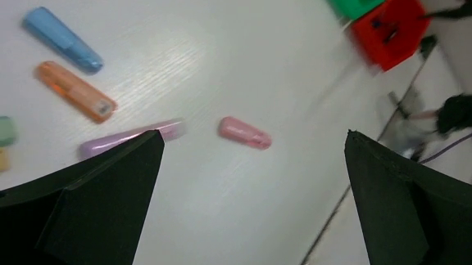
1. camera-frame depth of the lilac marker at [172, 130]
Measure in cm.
39.7
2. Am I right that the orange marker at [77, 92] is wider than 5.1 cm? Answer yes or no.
No
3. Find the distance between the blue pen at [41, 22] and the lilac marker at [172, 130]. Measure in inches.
7.1
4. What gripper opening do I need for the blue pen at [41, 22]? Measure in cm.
2.5
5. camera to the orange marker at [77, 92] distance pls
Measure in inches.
13.2
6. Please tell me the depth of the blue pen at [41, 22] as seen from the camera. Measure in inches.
12.8
